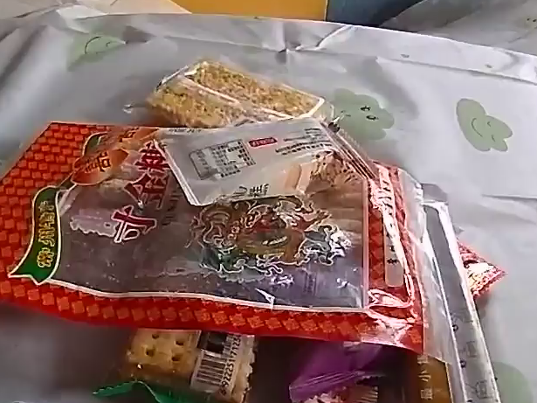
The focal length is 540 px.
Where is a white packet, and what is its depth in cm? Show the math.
Position in the image: (254, 160)
Endpoints: (172, 168), (340, 153)
Size in the image = sqrt((340 - 172)^2 + (168 - 153)^2) = 169 px
Actual size: about 7.6 cm
Depth = focal length * actual size / size in the image = 540 * 7.6 / 169 = 24.3 cm
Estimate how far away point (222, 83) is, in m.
0.338
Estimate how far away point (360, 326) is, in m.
0.185
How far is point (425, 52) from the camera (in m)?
0.442
